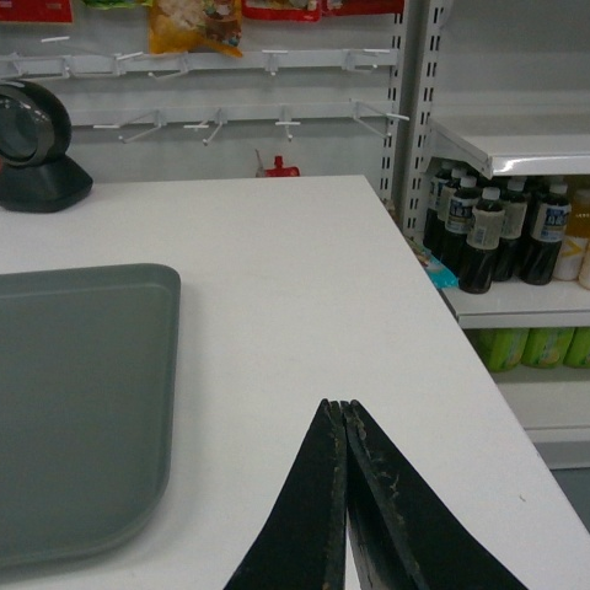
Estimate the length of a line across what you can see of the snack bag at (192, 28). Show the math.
Physical span ≈ 17.2 cm
Edge pixels: (150, 28), (240, 28)
Apparent span = 240 - 150 = 90 px
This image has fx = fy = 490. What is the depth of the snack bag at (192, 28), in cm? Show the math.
Depth = focal length × physical span / apparent span = 490 × 17.2 / 90 = 93.6 cm
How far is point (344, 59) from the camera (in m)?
0.99
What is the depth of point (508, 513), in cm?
23.8
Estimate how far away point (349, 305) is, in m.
0.40
